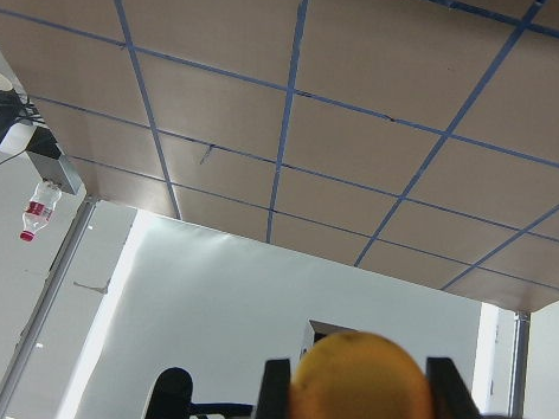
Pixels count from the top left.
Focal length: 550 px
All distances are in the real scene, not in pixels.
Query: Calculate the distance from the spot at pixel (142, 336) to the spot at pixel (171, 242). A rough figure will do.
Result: 42 cm
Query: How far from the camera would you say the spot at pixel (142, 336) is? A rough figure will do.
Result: 240 cm
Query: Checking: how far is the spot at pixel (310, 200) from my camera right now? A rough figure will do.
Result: 113 cm
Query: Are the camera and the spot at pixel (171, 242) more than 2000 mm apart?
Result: yes
